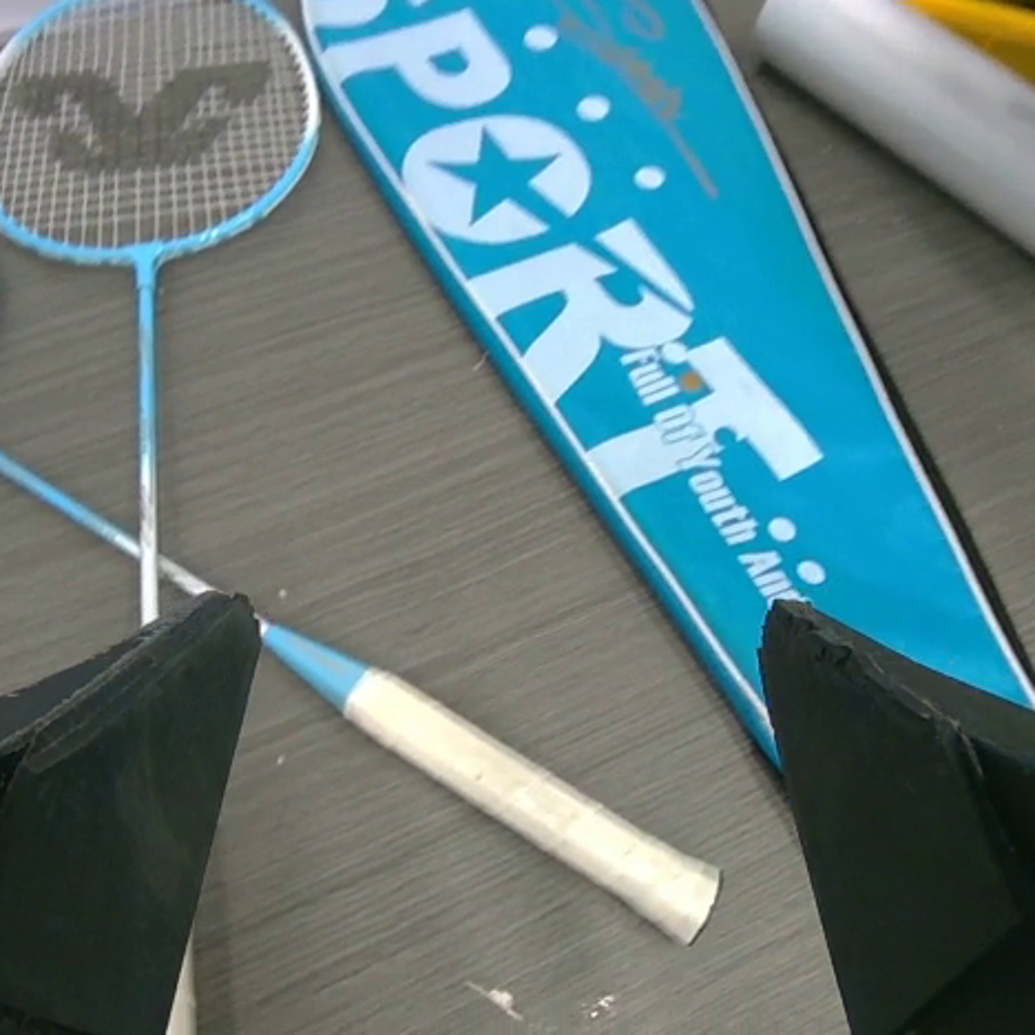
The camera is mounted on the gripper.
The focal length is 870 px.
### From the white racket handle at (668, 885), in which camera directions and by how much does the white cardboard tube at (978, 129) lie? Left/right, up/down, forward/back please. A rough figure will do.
186 mm right; 340 mm up; 136 mm forward

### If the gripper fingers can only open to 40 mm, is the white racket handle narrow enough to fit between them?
yep

